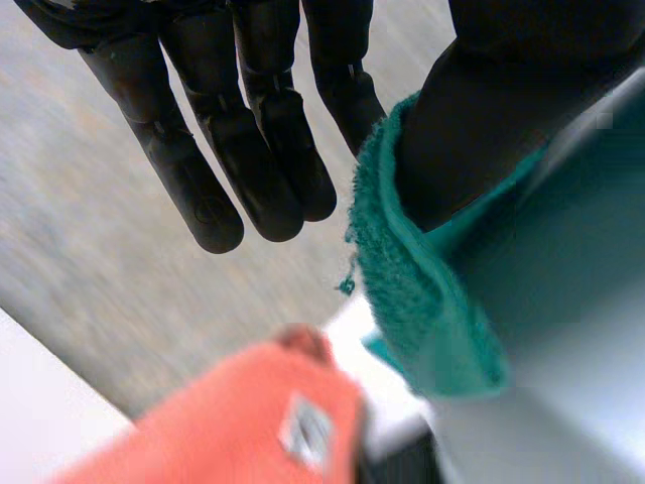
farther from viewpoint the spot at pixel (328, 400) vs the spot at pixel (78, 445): the spot at pixel (78, 445)
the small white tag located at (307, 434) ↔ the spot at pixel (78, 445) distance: 393mm
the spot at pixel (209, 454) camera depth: 234mm
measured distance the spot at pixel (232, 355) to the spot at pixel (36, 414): 249mm
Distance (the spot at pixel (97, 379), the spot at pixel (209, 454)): 430mm
